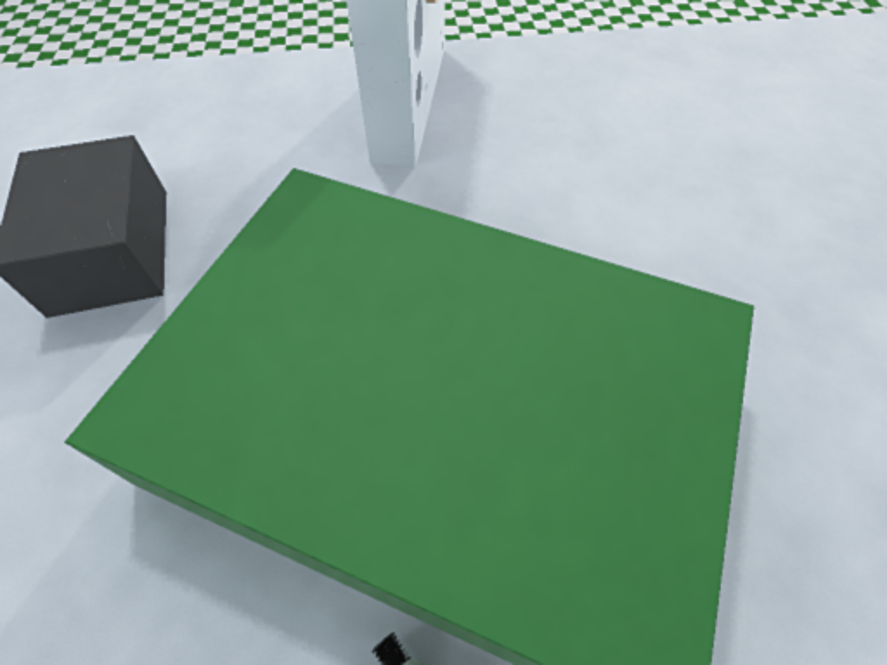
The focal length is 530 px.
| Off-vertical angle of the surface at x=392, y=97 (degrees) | 0° |
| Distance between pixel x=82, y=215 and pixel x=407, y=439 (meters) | 0.231 m |
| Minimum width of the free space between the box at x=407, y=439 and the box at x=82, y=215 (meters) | 0.061 m |
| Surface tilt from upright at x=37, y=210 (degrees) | 90° |
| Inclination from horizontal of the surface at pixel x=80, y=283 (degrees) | 90° |
